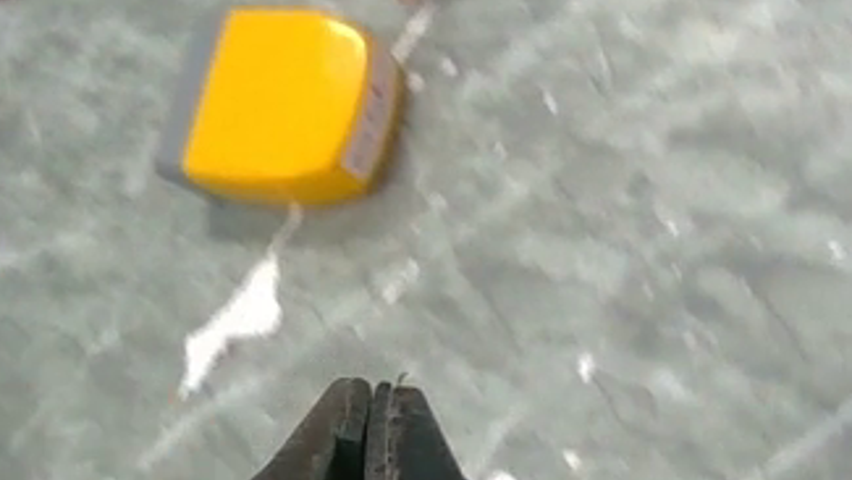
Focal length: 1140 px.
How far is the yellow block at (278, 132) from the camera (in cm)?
25.8
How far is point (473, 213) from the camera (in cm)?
24.6
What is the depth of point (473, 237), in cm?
24.4
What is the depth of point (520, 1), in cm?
25.6
